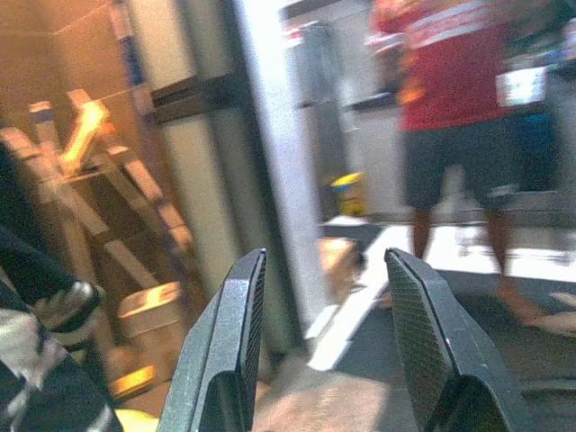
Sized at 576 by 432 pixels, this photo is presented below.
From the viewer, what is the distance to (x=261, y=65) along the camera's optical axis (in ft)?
3.31

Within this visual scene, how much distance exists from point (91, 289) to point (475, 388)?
47.6 cm

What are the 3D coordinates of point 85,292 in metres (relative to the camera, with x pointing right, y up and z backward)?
(-0.247, -0.097, -0.436)

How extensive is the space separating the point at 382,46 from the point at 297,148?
44.4cm

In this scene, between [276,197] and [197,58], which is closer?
[197,58]

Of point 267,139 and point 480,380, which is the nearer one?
point 480,380

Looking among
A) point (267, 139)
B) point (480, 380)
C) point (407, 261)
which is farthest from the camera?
point (267, 139)

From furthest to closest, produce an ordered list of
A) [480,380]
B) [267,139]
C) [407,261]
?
[267,139] → [407,261] → [480,380]

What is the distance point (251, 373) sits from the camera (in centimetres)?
7.9

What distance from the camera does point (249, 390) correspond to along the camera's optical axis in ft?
0.25

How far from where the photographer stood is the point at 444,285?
8.7 centimetres

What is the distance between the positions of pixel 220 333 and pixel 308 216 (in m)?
1.14

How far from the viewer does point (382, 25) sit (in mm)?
1170

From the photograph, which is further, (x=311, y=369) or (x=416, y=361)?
(x=311, y=369)

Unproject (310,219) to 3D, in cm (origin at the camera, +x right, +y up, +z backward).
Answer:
(6.7, -2.5, -121.8)

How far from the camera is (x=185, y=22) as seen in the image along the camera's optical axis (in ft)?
2.91

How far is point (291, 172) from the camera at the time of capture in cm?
113.1

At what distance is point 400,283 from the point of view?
93mm

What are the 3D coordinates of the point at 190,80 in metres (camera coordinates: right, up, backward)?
(-0.259, 0.341, -0.944)

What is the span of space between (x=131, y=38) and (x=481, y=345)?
121.4cm

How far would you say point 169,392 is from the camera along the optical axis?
65 millimetres

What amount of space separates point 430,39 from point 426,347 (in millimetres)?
1217

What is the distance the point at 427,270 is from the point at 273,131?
1.00m
